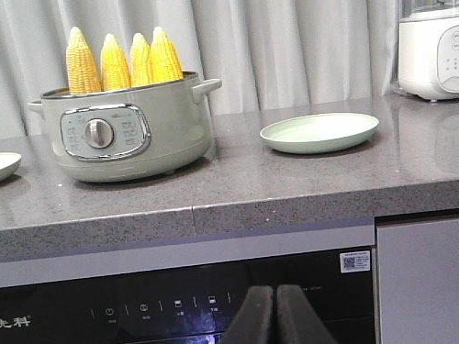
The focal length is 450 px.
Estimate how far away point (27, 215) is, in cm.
61.1
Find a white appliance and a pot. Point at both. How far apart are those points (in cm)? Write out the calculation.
White appliance: pixel (453, 49), depth ≈ 90.5 cm
Pot: pixel (148, 130), depth ≈ 63.8 cm
Gap in the image plane ≈ 56.9 cm
Depth gap = 90.5 - 63.8 = 26.7 cm
Total distance = sqrt(gap in the image plane^2 + depth gap^2) = sqrt(56.9^2 + 26.7^2) = 62.9 cm
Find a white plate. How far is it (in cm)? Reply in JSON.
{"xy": [3, 170], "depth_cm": 75.4}
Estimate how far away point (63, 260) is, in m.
0.60
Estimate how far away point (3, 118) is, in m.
1.17
